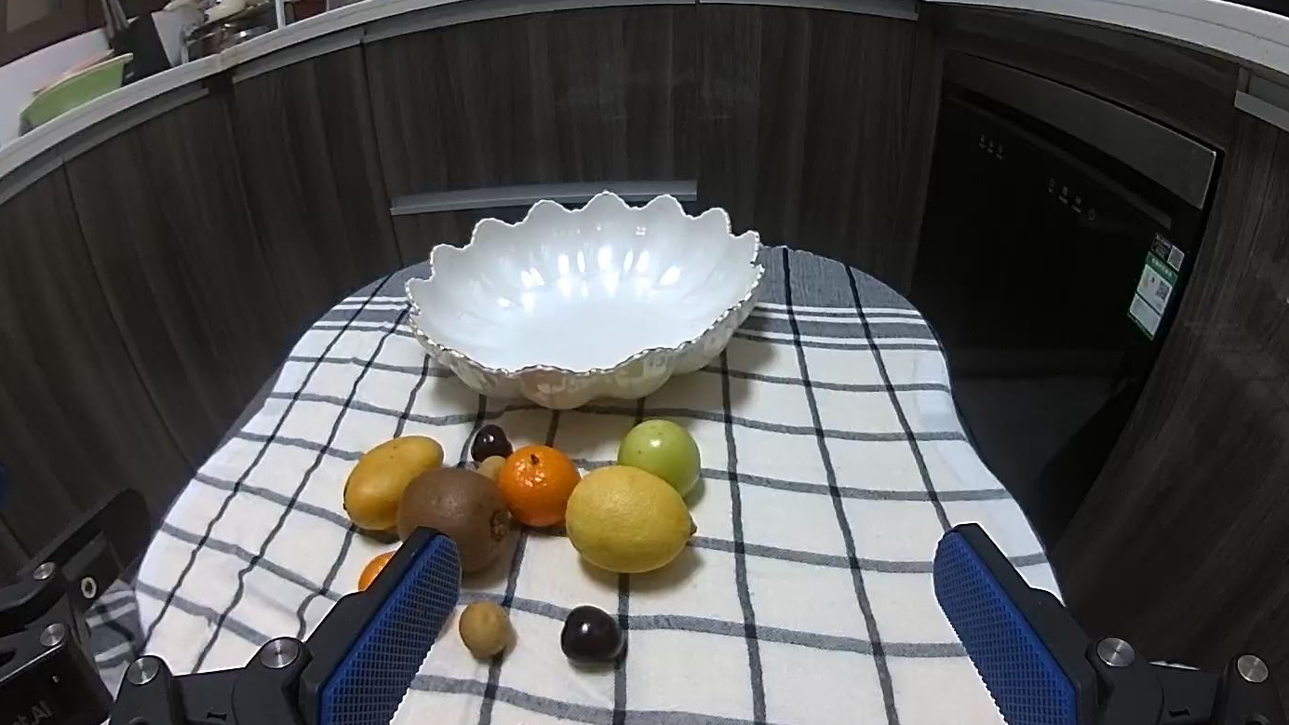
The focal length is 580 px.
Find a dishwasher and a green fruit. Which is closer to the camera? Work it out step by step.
Dishwasher: pixel (1062, 226), depth ≈ 51.3 cm
Green fruit: pixel (653, 445), depth ≈ 31.1 cm
Compare the depths: 31.1 < 51.3
Answer: green fruit
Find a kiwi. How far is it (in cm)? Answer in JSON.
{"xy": [457, 503], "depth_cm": 26.3}
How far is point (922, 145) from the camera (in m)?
0.876
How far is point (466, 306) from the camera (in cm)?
46.5
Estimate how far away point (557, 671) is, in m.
0.236
